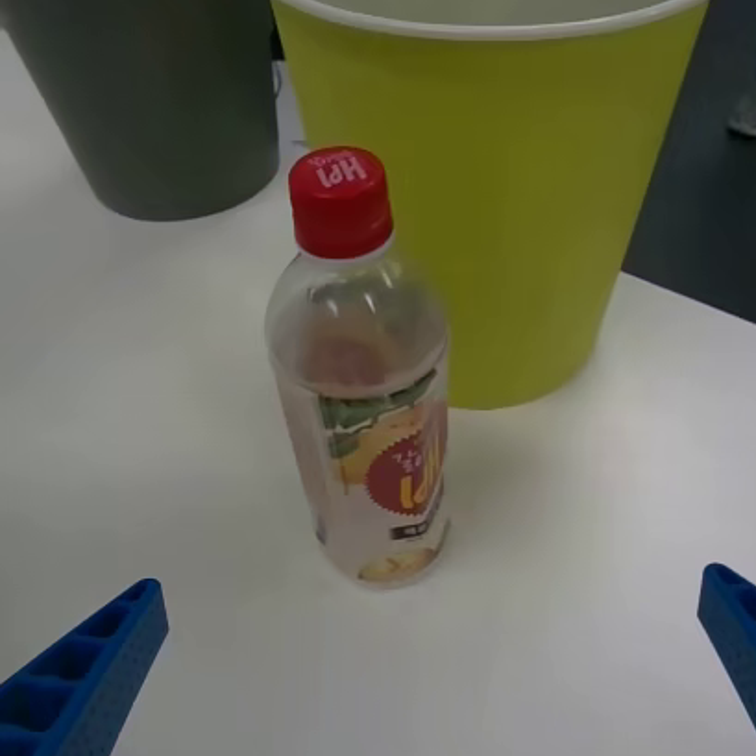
Estimate the camera's range to the green bin near (492, 137). Answer in millimeters. No need to be exact.
285 millimetres
Compared to 120 millimetres, is the bottle near (372, 394) wider? (yes/no)
No
Estimate depth: the bottle near (372, 394). Answer in millimeters. No need to be exact.
251 millimetres
